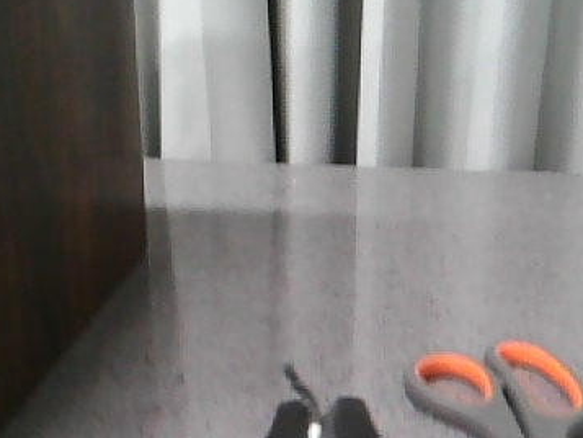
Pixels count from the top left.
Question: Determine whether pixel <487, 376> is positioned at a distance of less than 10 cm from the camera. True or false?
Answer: False

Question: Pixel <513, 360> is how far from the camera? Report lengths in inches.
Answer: Around 15.0 in.

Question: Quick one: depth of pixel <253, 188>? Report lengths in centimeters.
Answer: Approximately 67.9 cm.

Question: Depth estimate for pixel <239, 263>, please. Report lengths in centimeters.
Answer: It's about 51.4 cm away.

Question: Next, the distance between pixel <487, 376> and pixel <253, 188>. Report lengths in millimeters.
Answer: That's roughly 360 mm.

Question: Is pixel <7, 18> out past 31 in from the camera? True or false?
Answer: False

